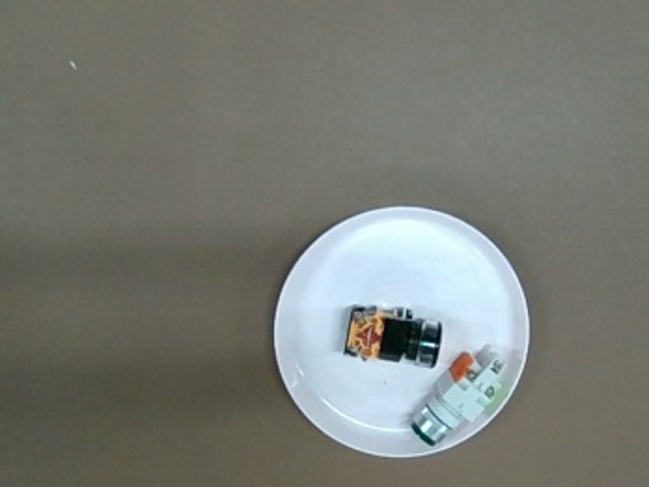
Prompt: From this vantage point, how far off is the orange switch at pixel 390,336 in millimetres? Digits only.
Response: 502

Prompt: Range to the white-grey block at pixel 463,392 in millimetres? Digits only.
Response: 499

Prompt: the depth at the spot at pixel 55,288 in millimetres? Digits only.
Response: 542

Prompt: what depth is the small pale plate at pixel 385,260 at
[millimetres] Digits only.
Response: 525

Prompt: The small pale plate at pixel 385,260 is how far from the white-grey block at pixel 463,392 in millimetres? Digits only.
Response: 110

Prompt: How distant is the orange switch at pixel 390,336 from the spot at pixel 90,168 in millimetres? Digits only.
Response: 243

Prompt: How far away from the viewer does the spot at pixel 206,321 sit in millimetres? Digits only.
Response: 540

